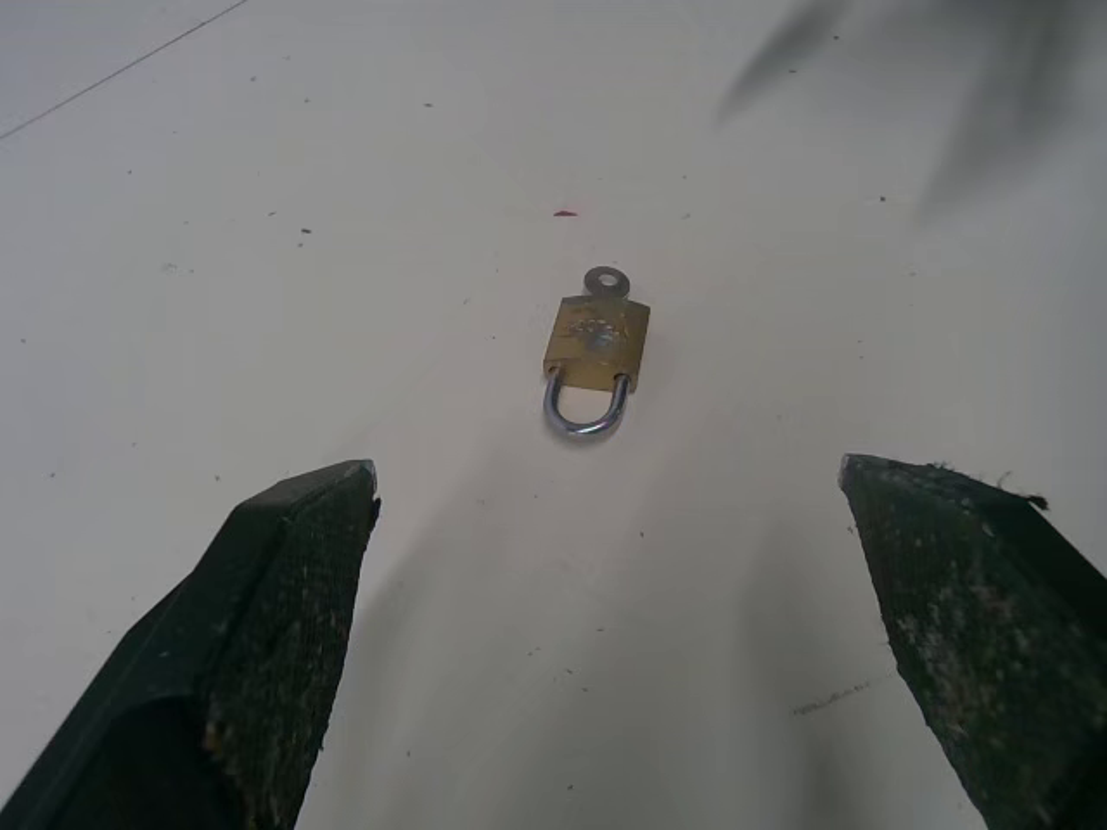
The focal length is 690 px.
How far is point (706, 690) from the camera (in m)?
0.12
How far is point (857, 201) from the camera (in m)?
0.20
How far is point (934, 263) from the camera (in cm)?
18.0
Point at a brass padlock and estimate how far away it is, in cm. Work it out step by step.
Position in the image: (597, 338)
Edges: (548, 341), (639, 363)
Apparent size = √((639 − 548)² + (363 − 341)²) = 94 px
True size ≈ 2.3 cm
Depth = focal length × true size ÷ apparent size = 690 × 2.3 ÷ 94 = 16.9 cm
